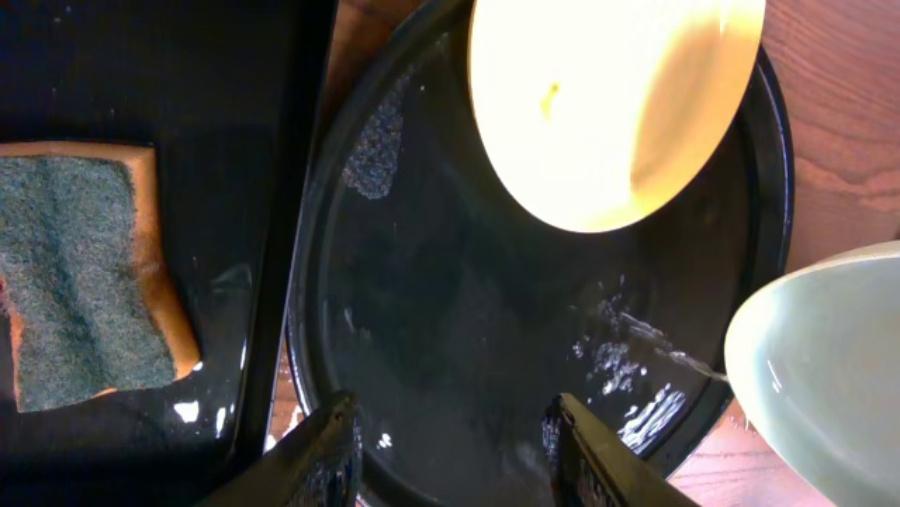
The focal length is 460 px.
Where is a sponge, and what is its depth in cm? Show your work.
Position in the image: (101, 338)
Opposite edges: (69, 142), (109, 390)
Apparent span = sqrt((109 - 69)^2 + (390 - 142)^2) = 251 px
Actual span: about 8.8 cm
Distance from the camera = focal length * actual span / apparent span = 460 * 8.8 / 251 = 16.1 cm
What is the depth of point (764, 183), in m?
0.334
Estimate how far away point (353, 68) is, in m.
0.203
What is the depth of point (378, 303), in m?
0.231
